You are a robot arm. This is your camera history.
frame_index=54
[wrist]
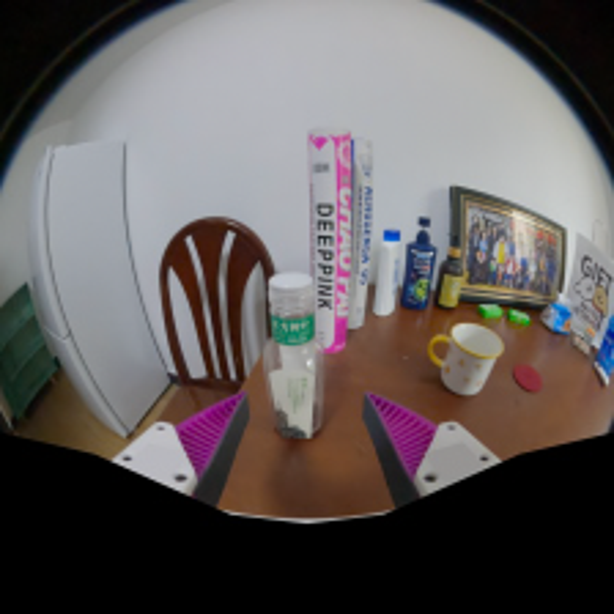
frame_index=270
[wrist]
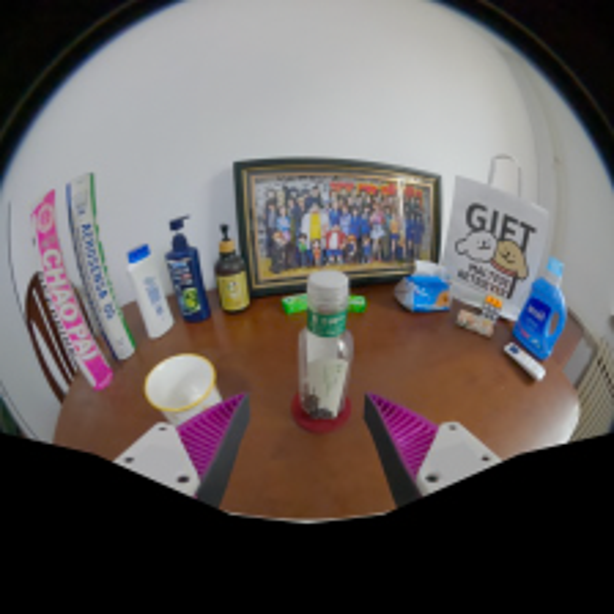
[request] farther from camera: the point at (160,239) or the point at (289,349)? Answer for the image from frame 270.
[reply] point at (160,239)
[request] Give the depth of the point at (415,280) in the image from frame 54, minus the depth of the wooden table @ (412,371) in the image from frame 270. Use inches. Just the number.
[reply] 6.3
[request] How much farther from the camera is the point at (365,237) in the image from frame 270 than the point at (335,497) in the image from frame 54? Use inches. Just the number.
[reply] 16.7
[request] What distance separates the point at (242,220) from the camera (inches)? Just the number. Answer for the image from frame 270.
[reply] 20.8
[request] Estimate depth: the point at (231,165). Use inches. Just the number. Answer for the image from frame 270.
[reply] 20.2
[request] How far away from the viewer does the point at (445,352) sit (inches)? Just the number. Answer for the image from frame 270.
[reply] 16.7
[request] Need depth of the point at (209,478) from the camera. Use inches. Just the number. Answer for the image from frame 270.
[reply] 2.6
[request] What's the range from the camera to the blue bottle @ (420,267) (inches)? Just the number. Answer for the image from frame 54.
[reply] 20.8
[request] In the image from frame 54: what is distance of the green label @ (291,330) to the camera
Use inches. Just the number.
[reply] 8.3
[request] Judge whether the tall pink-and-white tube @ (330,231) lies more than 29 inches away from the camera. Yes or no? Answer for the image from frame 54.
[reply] no
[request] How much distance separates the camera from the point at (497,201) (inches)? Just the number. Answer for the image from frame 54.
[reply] 19.5
